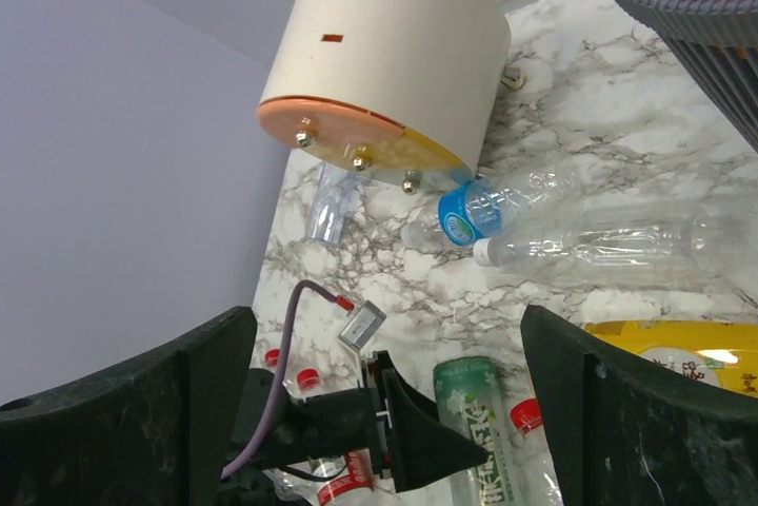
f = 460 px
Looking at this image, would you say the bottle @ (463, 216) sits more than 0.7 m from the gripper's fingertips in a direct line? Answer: no
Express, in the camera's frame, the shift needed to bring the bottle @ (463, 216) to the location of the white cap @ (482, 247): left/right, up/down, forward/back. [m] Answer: right: 0.019 m / down: 0.033 m / back: 0.009 m
